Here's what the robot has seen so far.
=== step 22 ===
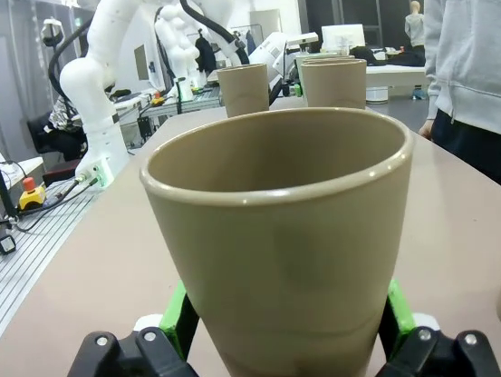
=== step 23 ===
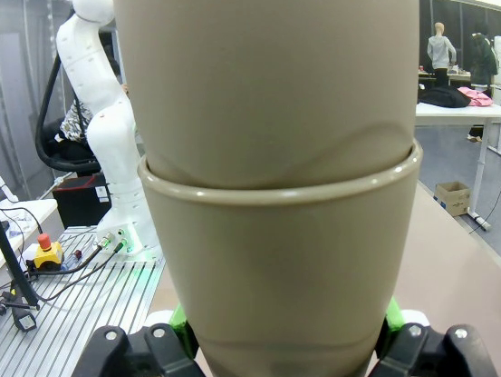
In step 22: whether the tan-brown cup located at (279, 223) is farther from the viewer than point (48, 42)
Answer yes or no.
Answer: No
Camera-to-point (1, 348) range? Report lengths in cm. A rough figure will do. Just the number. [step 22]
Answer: 22
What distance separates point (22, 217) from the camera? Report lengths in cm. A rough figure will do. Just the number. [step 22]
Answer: 86
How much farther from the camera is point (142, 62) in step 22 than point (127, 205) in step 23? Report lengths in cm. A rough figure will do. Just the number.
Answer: 229
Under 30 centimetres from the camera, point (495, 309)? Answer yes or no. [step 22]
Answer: Yes
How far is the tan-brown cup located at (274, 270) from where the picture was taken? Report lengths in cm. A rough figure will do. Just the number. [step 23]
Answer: 7
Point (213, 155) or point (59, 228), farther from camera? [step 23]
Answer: point (59, 228)
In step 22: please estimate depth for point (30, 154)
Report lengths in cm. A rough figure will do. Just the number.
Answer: 355
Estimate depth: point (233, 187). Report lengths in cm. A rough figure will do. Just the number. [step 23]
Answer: 7
